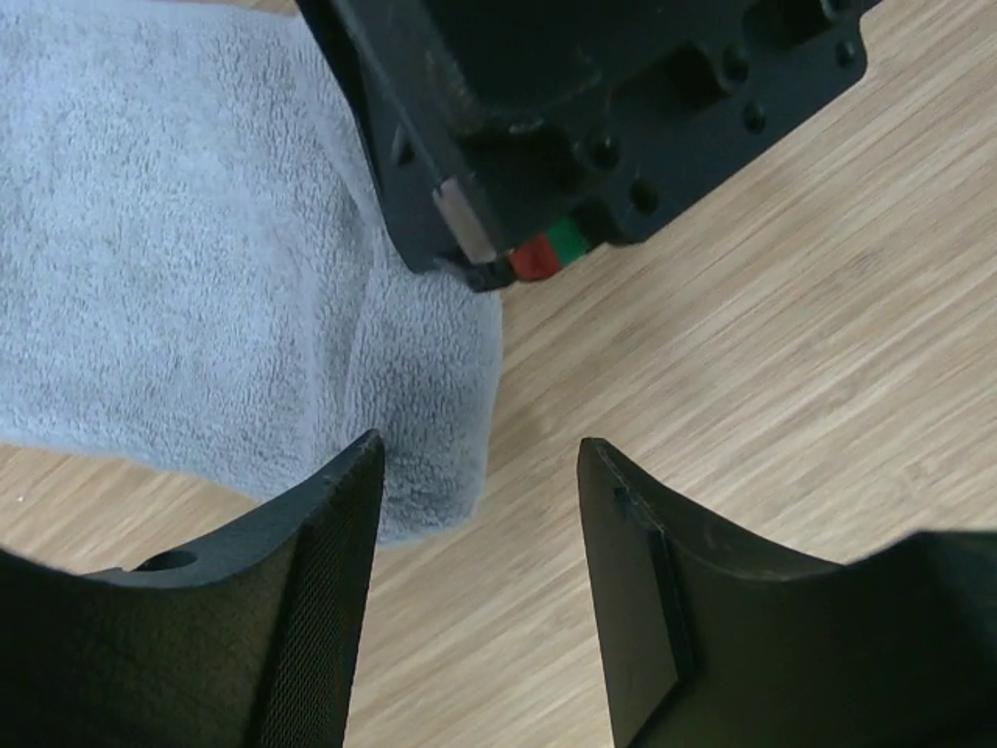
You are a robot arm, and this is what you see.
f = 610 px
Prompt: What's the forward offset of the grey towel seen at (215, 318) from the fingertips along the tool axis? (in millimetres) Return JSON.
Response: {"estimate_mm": 46}

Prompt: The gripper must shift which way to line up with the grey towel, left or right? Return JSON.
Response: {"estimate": "left"}

